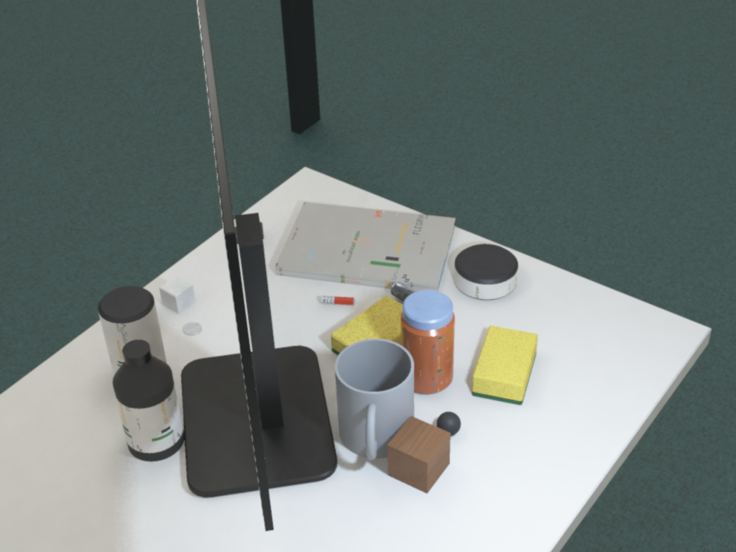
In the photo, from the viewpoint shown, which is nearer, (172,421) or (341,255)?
(172,421)

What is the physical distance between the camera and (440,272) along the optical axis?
1.509 metres

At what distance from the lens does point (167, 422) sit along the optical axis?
125.8 centimetres

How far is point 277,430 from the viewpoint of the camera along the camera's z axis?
130.2cm

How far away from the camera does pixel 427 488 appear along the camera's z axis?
1.230 m

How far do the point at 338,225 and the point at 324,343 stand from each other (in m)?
0.233

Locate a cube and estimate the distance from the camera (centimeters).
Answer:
(418, 454), 121.3 centimeters

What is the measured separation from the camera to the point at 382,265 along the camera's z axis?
5.001ft

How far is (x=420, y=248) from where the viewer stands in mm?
1551

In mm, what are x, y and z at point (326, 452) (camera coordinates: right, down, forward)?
(-47, 201, 1274)

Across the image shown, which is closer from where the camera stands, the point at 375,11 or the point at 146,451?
the point at 146,451

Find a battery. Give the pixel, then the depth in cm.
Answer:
(337, 300), 148.0 cm

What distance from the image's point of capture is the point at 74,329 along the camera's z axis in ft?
8.783

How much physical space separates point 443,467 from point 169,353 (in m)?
0.393

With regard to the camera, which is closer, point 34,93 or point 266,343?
point 266,343

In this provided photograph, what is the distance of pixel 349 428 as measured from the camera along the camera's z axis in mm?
1262

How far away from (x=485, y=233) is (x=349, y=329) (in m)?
1.562

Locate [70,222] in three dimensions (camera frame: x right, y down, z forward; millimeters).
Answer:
(-800, -144, 3012)

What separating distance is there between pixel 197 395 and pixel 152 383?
5.26 inches
